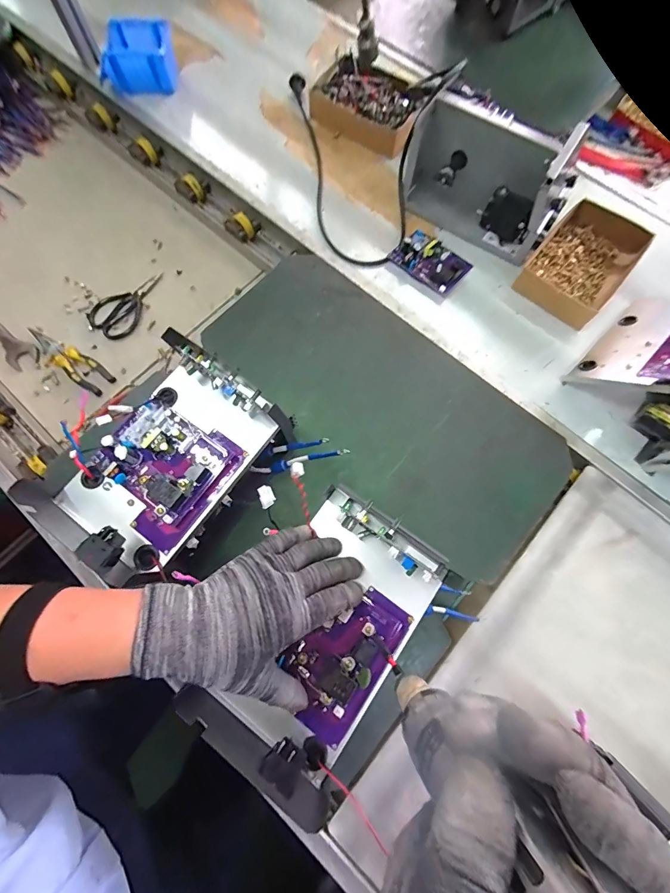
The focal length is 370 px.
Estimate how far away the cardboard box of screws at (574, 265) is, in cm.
65.7
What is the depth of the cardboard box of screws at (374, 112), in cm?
74.7
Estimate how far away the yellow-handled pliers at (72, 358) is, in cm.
68.2
